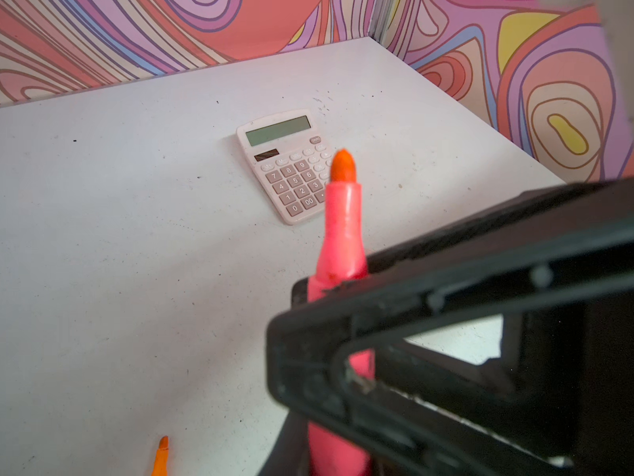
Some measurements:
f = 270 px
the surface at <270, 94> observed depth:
480 millimetres
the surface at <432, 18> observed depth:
595 millimetres
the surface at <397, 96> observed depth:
540 millimetres
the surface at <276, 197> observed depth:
338 millimetres
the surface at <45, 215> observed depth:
307 millimetres
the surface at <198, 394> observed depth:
240 millimetres
